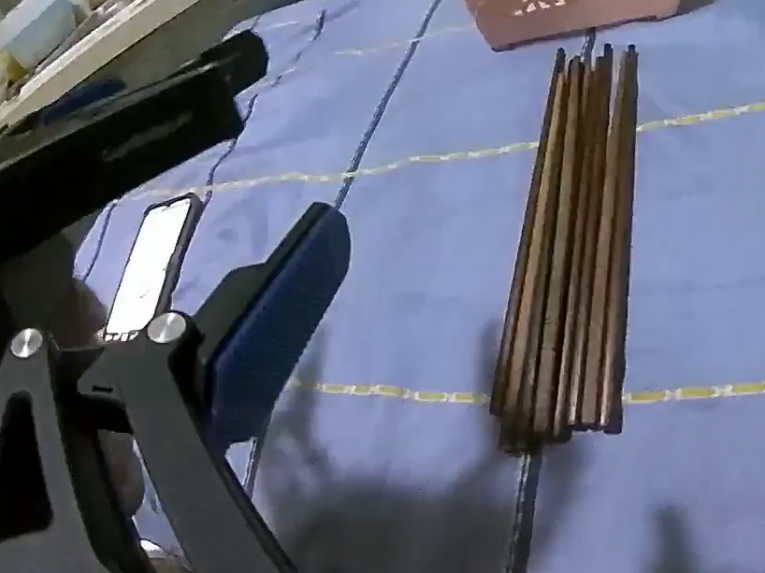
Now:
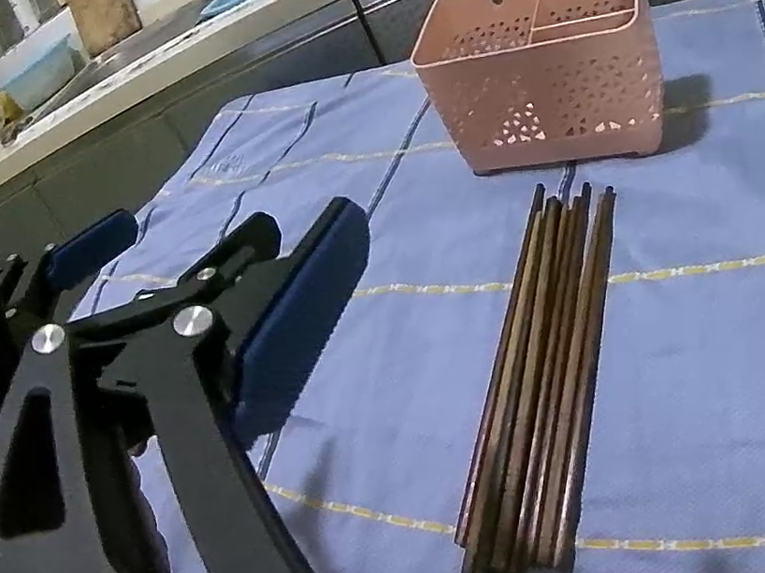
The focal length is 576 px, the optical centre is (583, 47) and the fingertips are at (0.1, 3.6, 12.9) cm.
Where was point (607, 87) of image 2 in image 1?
out of view
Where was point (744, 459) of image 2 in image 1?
out of view
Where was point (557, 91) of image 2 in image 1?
out of view
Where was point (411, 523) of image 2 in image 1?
[442, 397]
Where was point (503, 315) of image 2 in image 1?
[530, 175]
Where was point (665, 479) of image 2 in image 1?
[712, 319]
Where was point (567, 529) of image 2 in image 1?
[612, 386]
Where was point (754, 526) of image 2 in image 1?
out of view
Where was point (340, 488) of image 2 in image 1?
[363, 368]
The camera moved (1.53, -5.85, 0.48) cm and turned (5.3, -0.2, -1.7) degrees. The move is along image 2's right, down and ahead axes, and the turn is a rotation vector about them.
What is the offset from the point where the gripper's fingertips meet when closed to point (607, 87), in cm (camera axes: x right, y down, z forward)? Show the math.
In image 1: out of view, so can't triangulate
Depth by eye ≈ 37.6 cm
Right of the camera = (x − centre x) × depth ÷ focal length = (607 − 583) × 37.6 ÷ 576 = 1.6 cm
Down from the camera = (y − centre y) × depth ÷ focal length = (87 − 47) × 37.6 ÷ 576 = 2.6 cm
Offset = (right, down, depth) − fingertips = (1.6, 2.6, 37.6) − (0.1, 3.6, 12.9) = (1.5, -1.0, 24.7) cm
Between the fingers? no
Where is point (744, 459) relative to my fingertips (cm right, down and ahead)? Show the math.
In image 1: out of view, so can't triangulate
Depth by eye ≈ 20.1 cm
Right of the camera ≈ 7.2 cm
Down from the camera ≈ 18.4 cm
Offset = (right, down, depth) − fingertips = (7.2, 18.4, 20.1) − (0.1, 3.6, 12.9) = (7.1, 14.8, 7.2) cm
Between the fingers? no
